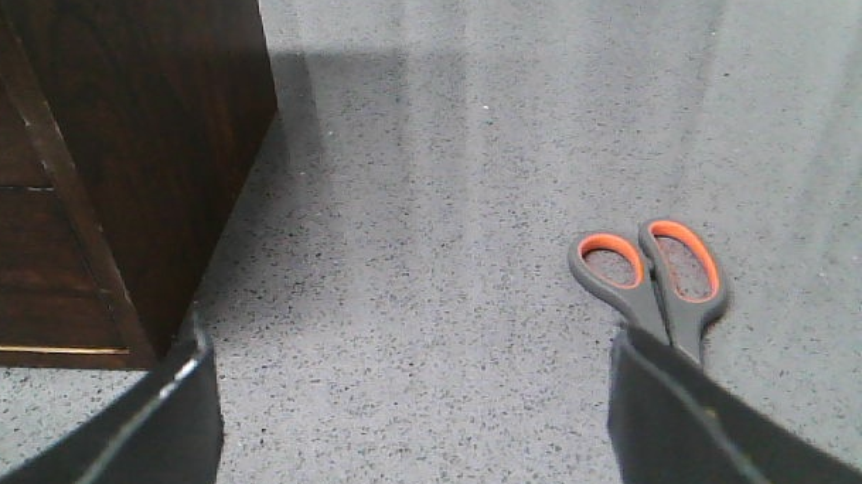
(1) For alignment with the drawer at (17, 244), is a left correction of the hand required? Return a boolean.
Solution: True
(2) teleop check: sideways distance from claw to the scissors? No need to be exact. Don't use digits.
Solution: Right by one hundred twenty-one millimetres
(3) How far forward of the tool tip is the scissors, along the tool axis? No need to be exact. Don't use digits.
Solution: Two hundred six millimetres
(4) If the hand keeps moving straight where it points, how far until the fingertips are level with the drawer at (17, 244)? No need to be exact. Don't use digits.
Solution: One hundred seventy millimetres
